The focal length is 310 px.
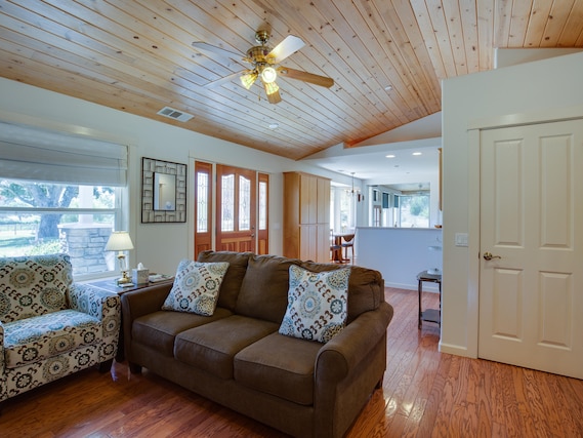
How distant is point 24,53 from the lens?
8.23 ft

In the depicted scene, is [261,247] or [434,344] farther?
[261,247]

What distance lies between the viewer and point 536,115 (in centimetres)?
234

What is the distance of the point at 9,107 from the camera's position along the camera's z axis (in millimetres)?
2770

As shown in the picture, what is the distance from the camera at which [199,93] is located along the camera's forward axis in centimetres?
349

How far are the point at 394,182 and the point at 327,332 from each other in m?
8.31

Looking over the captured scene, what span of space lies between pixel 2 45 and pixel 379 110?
4.07 m

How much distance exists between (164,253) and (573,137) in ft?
13.9

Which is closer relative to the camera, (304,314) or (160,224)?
(304,314)

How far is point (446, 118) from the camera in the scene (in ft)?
8.92

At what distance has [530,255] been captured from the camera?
7.86ft

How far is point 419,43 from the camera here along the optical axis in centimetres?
299

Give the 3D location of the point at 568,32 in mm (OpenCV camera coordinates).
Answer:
(2214, -1491, 2413)

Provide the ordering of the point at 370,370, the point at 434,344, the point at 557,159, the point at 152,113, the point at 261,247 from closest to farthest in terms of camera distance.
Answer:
the point at 370,370, the point at 557,159, the point at 434,344, the point at 152,113, the point at 261,247

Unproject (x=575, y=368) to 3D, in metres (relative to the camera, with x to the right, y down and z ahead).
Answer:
(2.12, 1.11, 2.25)

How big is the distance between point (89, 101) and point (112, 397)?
2772 millimetres

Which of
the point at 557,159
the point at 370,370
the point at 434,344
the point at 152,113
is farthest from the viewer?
the point at 152,113

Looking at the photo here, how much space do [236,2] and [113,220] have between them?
260cm

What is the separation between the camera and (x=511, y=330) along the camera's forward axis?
247cm

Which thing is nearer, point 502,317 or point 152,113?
point 502,317

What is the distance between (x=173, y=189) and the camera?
407 cm

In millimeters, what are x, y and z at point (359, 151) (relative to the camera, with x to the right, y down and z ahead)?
(1242, -1236, 5663)

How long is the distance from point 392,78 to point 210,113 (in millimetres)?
2257
